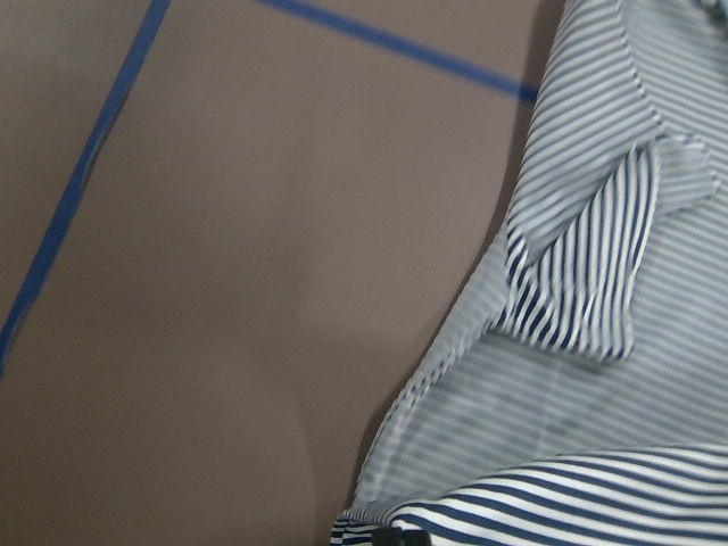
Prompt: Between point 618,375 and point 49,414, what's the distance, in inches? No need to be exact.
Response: Around 12 inches

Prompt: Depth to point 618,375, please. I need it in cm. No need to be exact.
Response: Around 31 centimeters

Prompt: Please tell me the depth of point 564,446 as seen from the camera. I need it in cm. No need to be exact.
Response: Around 30 centimeters

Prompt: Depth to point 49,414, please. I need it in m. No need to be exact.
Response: Around 0.27 meters

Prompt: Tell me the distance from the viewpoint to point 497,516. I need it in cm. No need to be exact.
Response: Around 22 centimeters

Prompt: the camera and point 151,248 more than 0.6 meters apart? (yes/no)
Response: No

